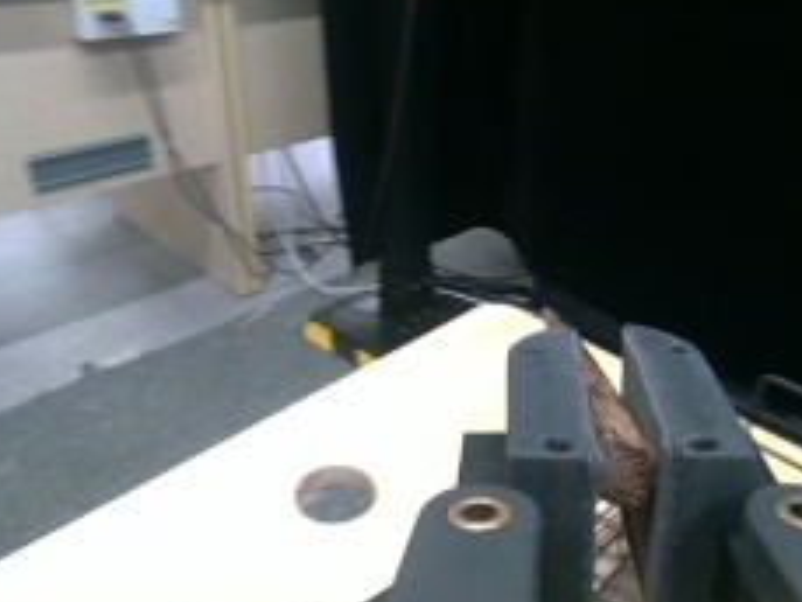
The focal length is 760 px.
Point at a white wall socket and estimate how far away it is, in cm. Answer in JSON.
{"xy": [127, 5], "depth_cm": 125.2}
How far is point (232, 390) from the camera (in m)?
1.443
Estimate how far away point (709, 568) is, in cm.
8.1
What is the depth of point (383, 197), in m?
1.483
